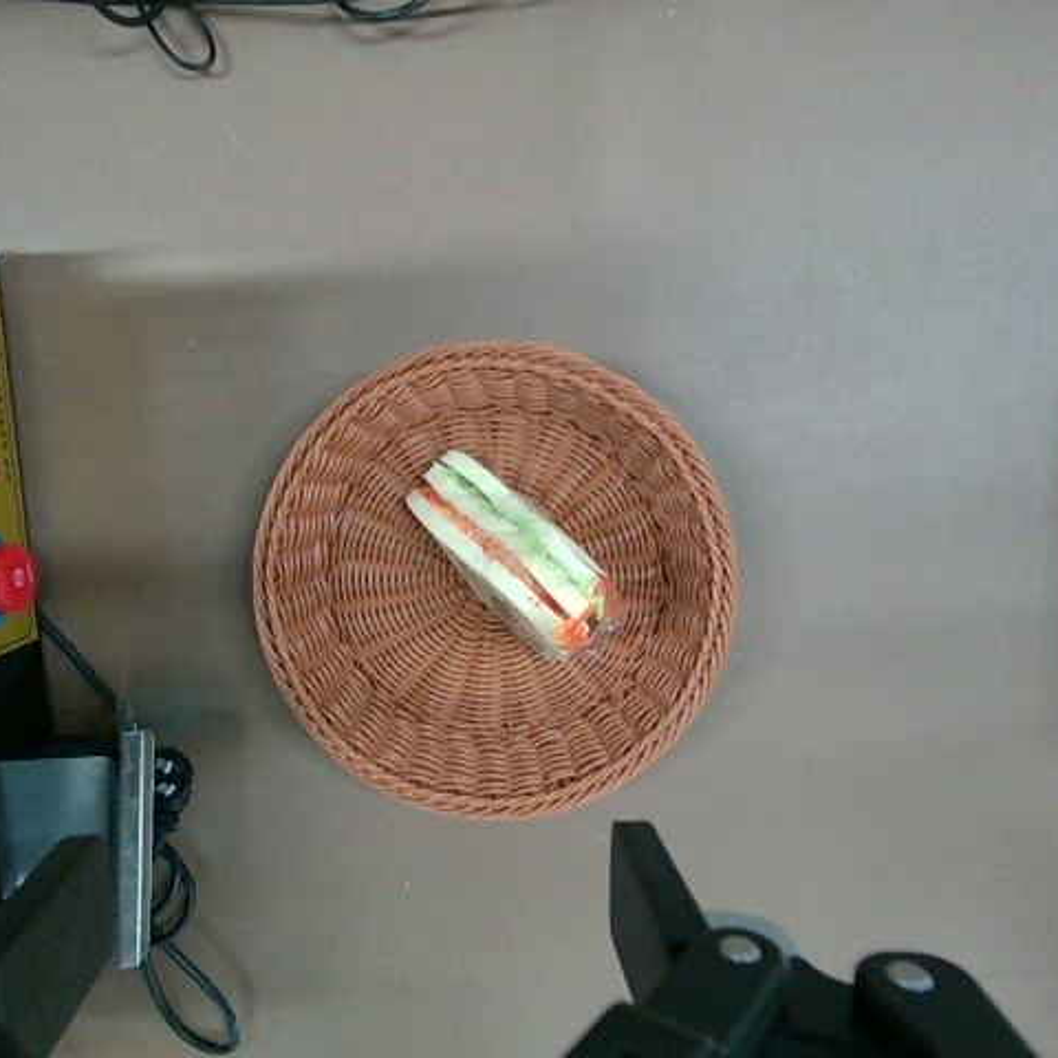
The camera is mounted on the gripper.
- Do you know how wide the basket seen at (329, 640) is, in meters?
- roughly 0.292 meters
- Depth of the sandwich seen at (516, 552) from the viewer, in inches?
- Roughly 18.4 inches from the viewpoint.
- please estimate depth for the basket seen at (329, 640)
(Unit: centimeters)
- I'd estimate 55.7 centimeters.
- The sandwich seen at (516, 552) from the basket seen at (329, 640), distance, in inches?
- Best guess: 6.3 inches.
